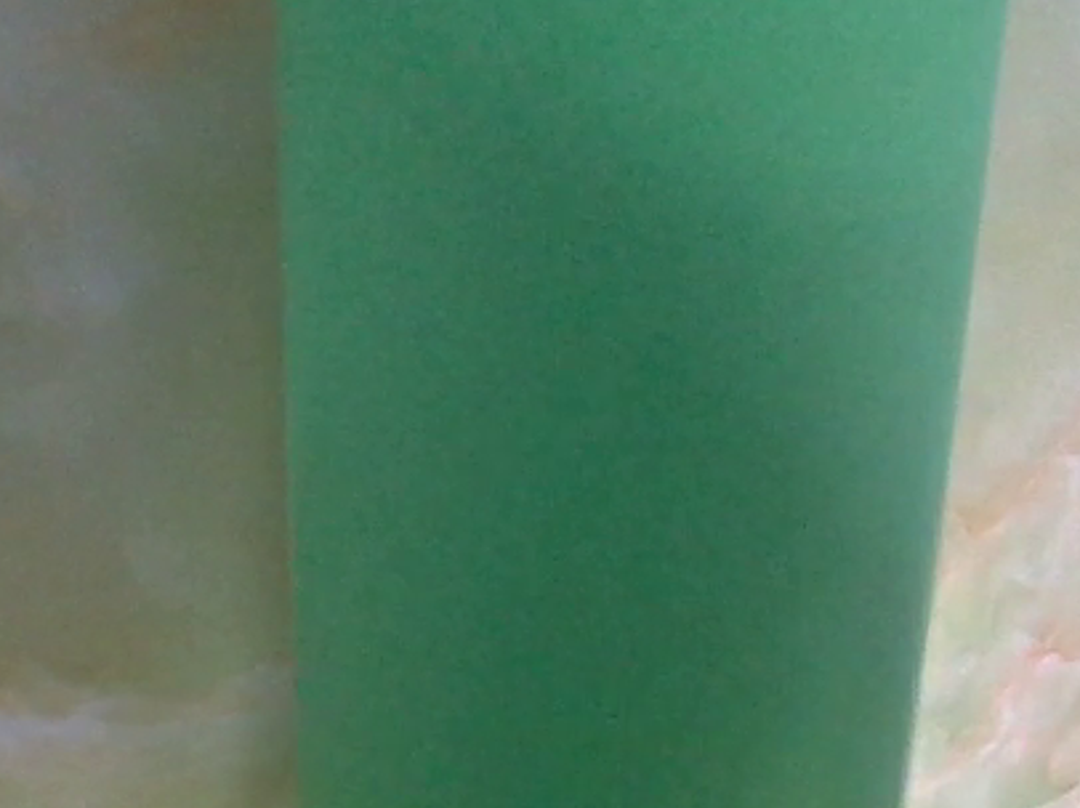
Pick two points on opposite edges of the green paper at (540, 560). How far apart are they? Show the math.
Actual span ≈ 5.1 cm
Edge pixels: (296, 560), (932, 560)
Apparent span = 932 − 296 = 636 px
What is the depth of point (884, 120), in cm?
6.9
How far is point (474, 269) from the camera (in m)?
0.064
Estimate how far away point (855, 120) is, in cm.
6.8
